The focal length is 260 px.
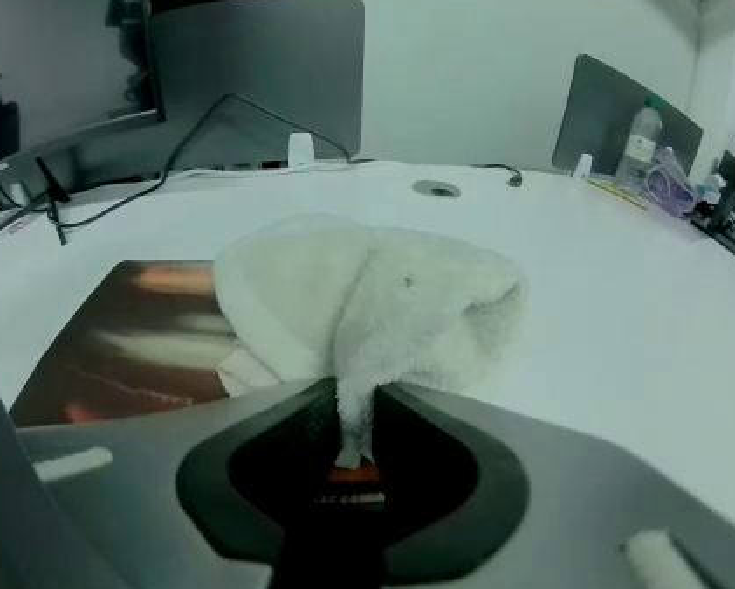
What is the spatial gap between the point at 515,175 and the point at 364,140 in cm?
25.4

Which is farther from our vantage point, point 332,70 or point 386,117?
point 386,117

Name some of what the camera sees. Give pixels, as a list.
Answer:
- cloth (376, 299)

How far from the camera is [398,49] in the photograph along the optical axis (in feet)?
0.912

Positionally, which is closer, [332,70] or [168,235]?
[168,235]

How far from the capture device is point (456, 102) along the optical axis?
0.350 meters

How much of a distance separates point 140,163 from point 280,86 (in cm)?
25.8

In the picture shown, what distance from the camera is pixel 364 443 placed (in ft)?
0.361

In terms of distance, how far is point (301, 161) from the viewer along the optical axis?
351mm

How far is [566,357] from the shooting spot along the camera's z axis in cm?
15.2

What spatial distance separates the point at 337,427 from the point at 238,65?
402 mm

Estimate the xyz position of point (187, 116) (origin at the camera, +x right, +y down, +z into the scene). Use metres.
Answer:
(-0.256, -0.241, 0.272)

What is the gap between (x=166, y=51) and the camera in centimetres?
20.3

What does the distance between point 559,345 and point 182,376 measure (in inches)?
9.09

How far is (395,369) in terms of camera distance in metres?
0.110

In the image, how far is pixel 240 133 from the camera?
12.15 inches

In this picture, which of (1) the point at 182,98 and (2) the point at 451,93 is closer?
(1) the point at 182,98

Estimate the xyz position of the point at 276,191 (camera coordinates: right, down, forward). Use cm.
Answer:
(-11.6, -12.9, 30.5)
